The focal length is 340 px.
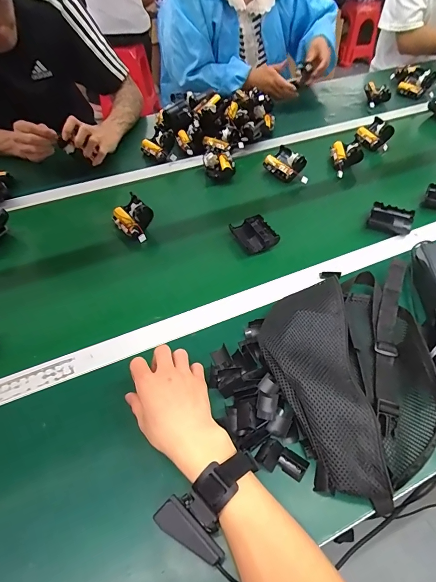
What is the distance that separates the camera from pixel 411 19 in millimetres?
1207

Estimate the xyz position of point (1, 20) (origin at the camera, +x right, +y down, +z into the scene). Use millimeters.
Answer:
(-393, -490, 671)

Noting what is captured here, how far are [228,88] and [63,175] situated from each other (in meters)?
0.521

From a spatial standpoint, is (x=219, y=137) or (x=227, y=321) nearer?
(x=227, y=321)

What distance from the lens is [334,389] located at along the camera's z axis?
1.240 feet

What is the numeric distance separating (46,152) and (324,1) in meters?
0.894

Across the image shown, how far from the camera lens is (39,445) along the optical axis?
404 mm

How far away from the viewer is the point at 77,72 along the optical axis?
0.940 meters

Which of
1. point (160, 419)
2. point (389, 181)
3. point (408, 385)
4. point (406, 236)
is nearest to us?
point (160, 419)

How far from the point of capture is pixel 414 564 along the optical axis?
2.774 feet

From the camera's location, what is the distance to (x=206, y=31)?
0.964 meters

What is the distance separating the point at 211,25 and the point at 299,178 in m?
0.539

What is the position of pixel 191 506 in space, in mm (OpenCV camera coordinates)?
(-25, 207, 315)

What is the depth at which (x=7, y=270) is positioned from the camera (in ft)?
2.049

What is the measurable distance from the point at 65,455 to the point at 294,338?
31.0cm

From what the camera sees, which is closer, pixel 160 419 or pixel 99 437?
pixel 160 419

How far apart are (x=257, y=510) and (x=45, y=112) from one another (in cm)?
121.8

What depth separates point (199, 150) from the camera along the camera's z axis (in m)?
0.844

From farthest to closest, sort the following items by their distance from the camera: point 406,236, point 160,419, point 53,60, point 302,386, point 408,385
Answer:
1. point 53,60
2. point 406,236
3. point 408,385
4. point 302,386
5. point 160,419

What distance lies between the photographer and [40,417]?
1.382 ft

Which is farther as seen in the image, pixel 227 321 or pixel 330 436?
pixel 227 321

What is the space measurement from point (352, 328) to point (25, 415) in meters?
0.451

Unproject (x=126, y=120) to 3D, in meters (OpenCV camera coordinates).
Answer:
(-0.229, -0.428, 0.900)
